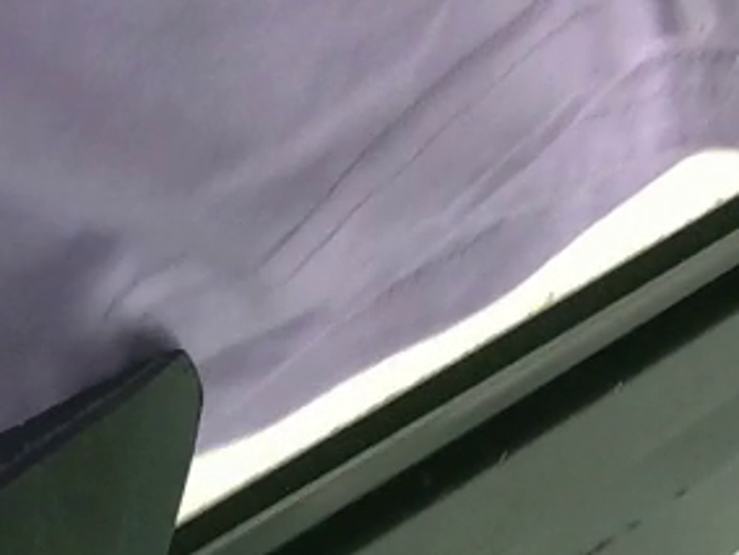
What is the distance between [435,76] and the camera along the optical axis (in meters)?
0.15

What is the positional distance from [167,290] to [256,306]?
0.050 ft

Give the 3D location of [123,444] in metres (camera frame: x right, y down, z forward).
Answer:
(-0.029, 0.020, 0.127)

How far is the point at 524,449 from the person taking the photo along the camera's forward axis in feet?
0.74

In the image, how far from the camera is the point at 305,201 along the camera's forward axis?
14.9 centimetres

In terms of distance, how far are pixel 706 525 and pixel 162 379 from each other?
8.66 inches

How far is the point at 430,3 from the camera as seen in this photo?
13.8 centimetres

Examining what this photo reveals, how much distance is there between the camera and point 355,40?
5.34 inches

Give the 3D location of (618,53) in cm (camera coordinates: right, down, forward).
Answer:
(4.0, -3.6, 16.1)

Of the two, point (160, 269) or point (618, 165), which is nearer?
point (160, 269)

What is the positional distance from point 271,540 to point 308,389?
4.4 cm

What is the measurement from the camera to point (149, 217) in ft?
0.45

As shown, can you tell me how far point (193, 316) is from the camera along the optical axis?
0.500 ft

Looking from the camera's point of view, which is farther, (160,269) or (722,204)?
(722,204)

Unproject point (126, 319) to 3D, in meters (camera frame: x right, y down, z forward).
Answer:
(-0.033, 0.006, 0.147)

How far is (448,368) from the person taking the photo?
19.8cm

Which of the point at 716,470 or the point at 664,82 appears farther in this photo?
the point at 716,470

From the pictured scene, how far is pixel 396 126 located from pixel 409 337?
4.5 centimetres

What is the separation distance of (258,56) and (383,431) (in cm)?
9.2

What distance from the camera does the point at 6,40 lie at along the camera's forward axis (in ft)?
0.38

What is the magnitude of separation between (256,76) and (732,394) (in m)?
0.18

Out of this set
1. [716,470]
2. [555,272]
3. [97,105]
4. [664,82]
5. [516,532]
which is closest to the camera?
[97,105]

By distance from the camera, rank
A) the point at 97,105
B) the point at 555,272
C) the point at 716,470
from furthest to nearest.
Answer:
the point at 716,470 → the point at 555,272 → the point at 97,105
